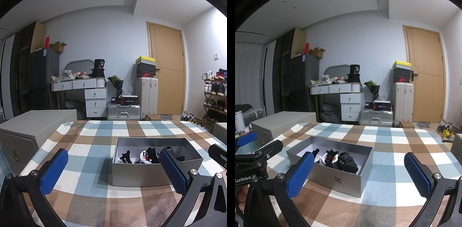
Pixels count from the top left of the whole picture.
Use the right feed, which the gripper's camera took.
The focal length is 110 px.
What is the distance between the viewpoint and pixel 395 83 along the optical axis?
1.50 m

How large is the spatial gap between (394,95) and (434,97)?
1.03 metres

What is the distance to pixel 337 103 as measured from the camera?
88.94 inches

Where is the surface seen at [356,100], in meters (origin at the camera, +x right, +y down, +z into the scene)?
(0.129, -0.207, 1.727)

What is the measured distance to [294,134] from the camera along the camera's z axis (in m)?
0.46

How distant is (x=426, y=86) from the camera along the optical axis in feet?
5.55

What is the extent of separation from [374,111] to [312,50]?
6.527 ft

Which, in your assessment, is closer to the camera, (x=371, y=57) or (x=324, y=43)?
(x=371, y=57)

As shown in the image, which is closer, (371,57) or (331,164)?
(331,164)

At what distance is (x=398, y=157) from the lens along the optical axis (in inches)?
10.59

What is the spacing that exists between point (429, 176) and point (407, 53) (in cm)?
231.5

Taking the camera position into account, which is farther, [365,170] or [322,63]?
[322,63]

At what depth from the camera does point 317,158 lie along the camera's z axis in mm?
277

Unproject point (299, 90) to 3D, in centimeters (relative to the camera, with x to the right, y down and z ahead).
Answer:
(-98.0, -45.9, 198.6)

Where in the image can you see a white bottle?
[238, 120]

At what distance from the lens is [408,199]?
0.13m

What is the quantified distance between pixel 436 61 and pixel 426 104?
977 mm

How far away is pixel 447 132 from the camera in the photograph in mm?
1020
